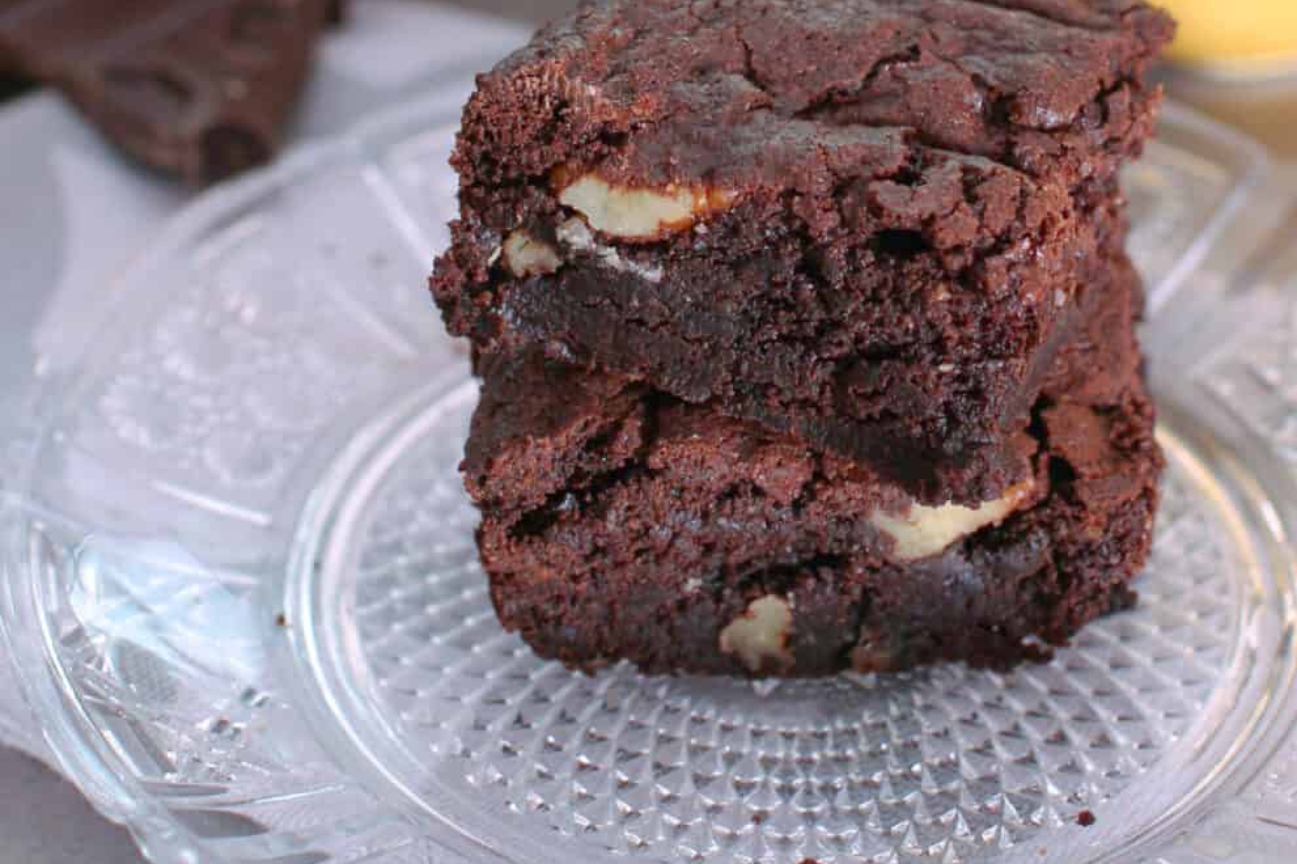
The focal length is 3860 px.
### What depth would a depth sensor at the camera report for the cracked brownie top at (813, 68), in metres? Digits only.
0.348

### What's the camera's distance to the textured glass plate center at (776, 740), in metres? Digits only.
0.351

